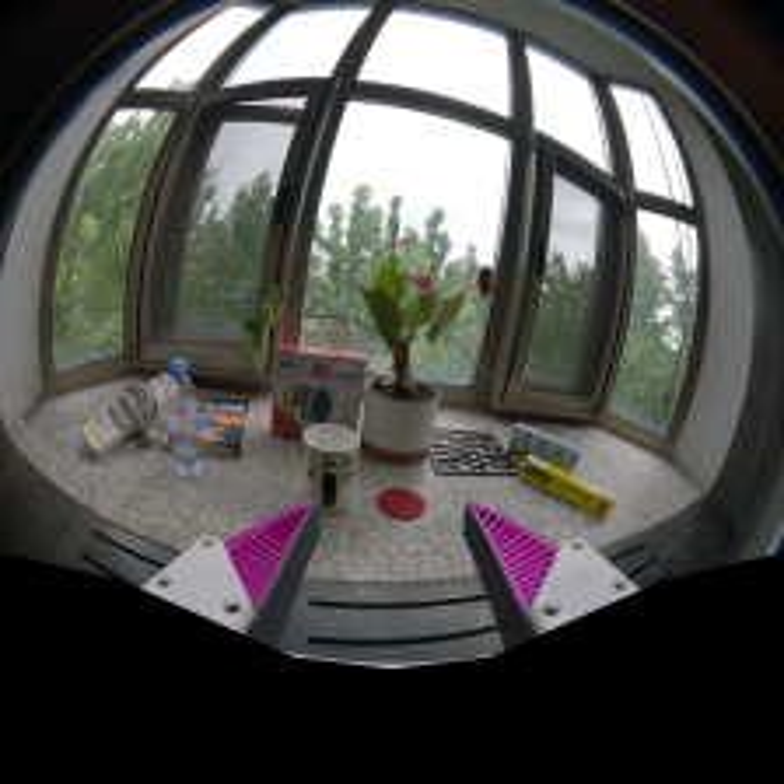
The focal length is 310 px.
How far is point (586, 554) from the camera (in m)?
0.082
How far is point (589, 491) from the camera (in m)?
0.552
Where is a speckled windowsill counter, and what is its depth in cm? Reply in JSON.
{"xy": [141, 484], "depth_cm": 39.2}
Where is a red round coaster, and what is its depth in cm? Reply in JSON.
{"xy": [404, 505], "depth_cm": 52.9}
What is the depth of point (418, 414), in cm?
63.5
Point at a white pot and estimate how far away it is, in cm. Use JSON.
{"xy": [400, 414], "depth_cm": 62.8}
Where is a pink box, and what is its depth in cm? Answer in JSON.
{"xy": [316, 386], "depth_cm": 66.5}
